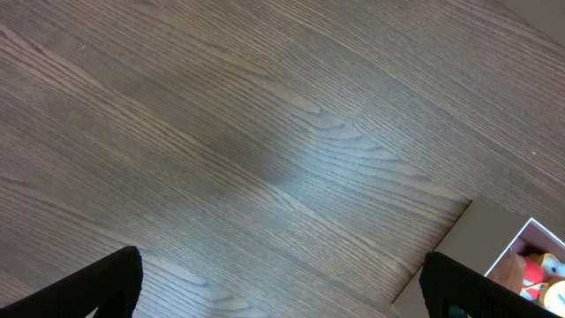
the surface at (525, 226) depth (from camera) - 31.6 centimetres.
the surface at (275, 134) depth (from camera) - 38.8 centimetres.
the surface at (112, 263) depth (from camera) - 7.9 centimetres.
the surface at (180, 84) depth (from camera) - 37.6 centimetres.
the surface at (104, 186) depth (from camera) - 37.8 centimetres.
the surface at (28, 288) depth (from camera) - 37.9 centimetres.
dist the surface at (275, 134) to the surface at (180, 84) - 14.2 centimetres.
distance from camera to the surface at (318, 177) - 39.5 centimetres.
